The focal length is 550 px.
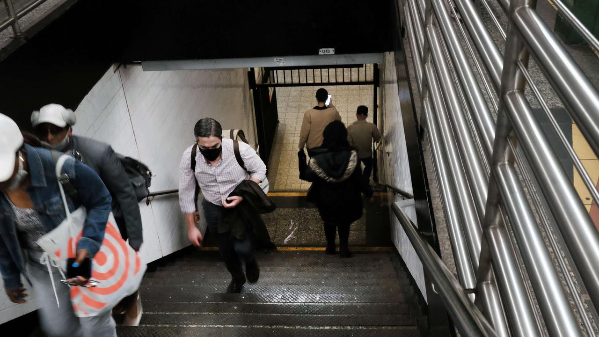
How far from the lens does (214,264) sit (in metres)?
5.45

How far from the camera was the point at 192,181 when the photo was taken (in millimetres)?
3859

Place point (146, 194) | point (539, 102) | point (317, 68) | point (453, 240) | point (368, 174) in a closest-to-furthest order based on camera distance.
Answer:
point (539, 102)
point (453, 240)
point (146, 194)
point (368, 174)
point (317, 68)

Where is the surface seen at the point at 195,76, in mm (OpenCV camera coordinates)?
(-1258, -1116, 6641)

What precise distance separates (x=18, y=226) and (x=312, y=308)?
2239 mm

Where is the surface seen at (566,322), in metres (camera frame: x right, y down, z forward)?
(0.42, 0.24, 0.86)

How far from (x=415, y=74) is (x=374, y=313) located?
1785mm

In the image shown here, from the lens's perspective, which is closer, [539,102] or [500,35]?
[539,102]

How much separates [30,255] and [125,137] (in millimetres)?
2485

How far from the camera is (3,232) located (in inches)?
85.9

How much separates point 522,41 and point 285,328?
2.79 metres

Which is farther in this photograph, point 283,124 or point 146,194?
point 283,124

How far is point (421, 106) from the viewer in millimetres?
2490

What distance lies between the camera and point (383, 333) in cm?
333

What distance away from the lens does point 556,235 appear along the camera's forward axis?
55.6 inches

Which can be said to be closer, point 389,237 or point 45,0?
point 45,0

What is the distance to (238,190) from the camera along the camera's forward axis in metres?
3.78

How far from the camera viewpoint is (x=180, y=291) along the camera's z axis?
14.6 feet

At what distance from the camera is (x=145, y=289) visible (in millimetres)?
4523

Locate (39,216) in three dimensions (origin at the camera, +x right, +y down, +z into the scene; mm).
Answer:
(-1038, 191, 2184)

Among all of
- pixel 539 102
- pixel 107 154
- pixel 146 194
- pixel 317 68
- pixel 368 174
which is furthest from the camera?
pixel 317 68

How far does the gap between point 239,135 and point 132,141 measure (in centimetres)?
100

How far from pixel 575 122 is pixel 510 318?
21.1 inches
